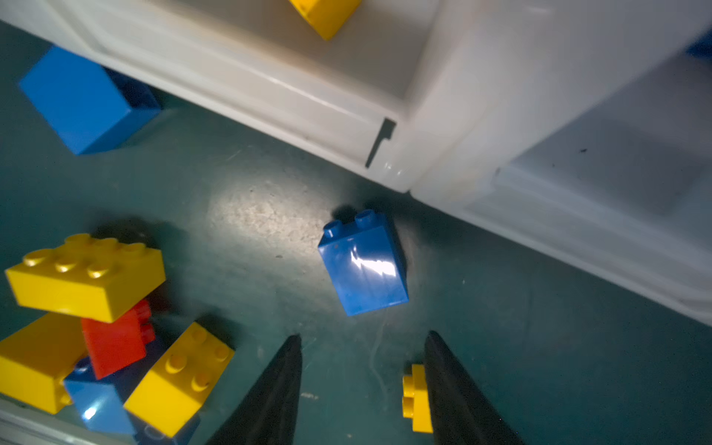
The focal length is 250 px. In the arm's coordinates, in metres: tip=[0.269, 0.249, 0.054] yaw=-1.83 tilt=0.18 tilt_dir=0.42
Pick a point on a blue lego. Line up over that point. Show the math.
Blue lego: at (357, 247)
Spot straight below the gripper: (360, 300)
Error right in the image ≈ -0.002 m
Error up in the image ≈ 0.025 m
Image right, in the arm's axes = (cos(yaw), sin(yaw)) = (cos(-1.83), sin(-1.83)) = (-0.256, -0.967)
Image up, in the arm's axes = (-sin(yaw), cos(yaw)) = (0.967, -0.256)
Move = error right × image right + error up × image up = -0.002 × (-0.256, -0.967) + 0.025 × (0.967, -0.256) = (0.025, -0.004) m
New position = tip + move = (0.269, 0.249) + (0.025, -0.004) = (0.294, 0.245) m
Distance to move = √(0.025² + (-0.004)²) = 0.025 m
Lined up to begin with (within 0.02 m)? 0.025 ≥ 0.02, so no
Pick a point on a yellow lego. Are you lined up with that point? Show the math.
Yellow lego: at (90, 279)
Spot straight below the gripper: (360, 300)
Error right in the image ≈ -0.121 m
Error up in the image ≈ 0.012 m
Image right, in the arm's axes = (cos(yaw), sin(yaw)) = (cos(-1.83), sin(-1.83)) = (-0.256, -0.967)
Image up, in the arm's axes = (-sin(yaw), cos(yaw)) = (0.967, -0.256)
Move = error right × image right + error up × image up = -0.121 × (-0.256, -0.967) + 0.012 × (0.967, -0.256) = (0.043, 0.114) m
New position = tip + move = (0.269, 0.249) + (0.043, 0.114) = (0.312, 0.363) m
Distance to move = √(0.043² + 0.114²) = 0.122 m
Lined up (within 0.02 m)? 0.122 ≥ 0.02, so no
